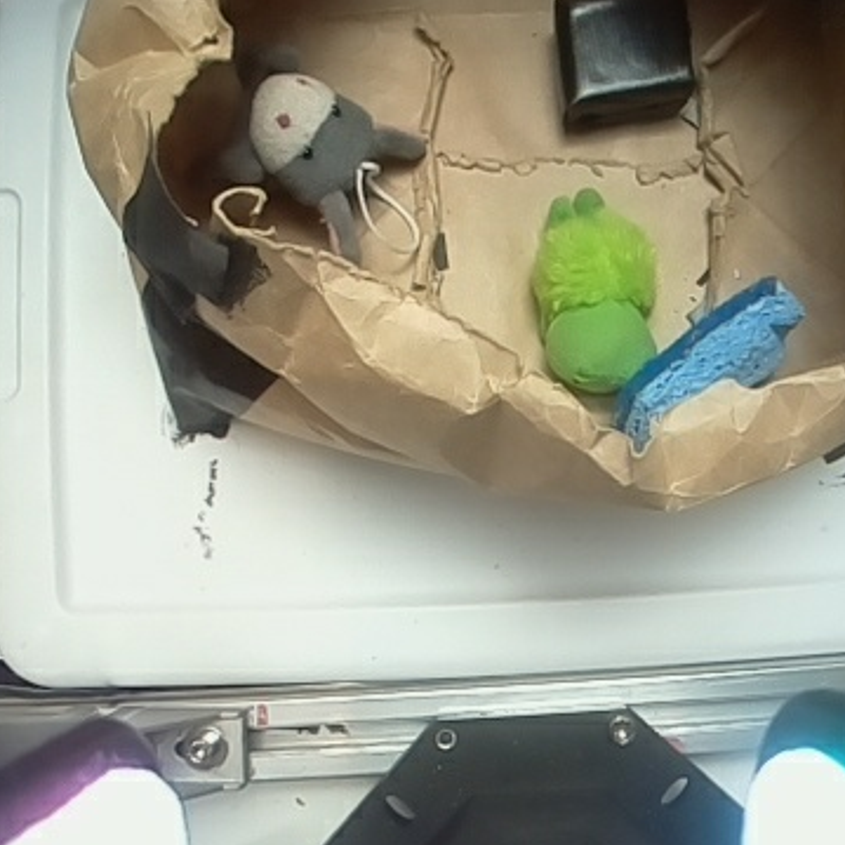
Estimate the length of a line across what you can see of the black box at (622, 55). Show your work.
Actual size ≈ 4.8 cm
Endpoints: (558, 63), (691, 47)
Apparent size = √((691 − 558)² + (63 − 47)²) = 134 px
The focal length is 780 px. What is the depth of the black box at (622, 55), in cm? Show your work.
Distance = focal length × actual size / apparent size = 780 × 4.8 / 134 = 27.9 cm
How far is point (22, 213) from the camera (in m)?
0.29
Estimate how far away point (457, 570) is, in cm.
28.0
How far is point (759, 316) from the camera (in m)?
0.25
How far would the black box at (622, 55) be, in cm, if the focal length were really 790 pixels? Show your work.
Distance = focal length × actual size / apparent size = 790 × 4.8 / 134 = 28.3 cm
